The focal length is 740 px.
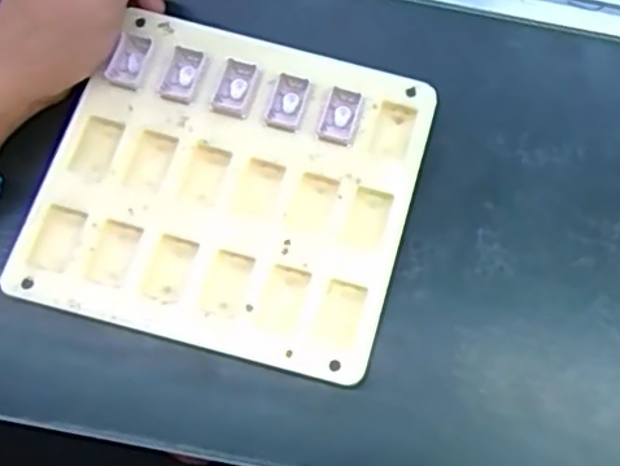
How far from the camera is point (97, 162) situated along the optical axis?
1.463 ft

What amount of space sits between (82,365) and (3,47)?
0.178 m

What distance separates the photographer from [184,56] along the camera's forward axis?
1.465 feet

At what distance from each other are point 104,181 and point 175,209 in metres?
0.044

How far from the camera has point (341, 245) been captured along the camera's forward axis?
0.419 m

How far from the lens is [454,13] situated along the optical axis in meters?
0.466

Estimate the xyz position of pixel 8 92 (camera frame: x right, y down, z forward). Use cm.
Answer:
(-16.1, -7.8, 42.5)

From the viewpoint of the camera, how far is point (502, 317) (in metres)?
0.423

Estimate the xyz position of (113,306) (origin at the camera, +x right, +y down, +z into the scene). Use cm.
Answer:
(-10.1, 3.7, 41.7)

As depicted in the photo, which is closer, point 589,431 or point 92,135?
point 589,431

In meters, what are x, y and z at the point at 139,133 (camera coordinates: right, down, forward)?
(-0.096, -0.060, 0.444)

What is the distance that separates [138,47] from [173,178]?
83 millimetres

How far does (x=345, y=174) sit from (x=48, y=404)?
0.202 meters

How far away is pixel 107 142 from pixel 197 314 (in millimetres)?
116

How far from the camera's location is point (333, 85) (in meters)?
0.433

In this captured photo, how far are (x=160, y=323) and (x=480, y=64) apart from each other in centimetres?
24.6

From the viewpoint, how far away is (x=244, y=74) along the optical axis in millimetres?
439

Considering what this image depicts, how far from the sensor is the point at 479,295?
42.8 cm

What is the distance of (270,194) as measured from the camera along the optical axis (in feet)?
1.407
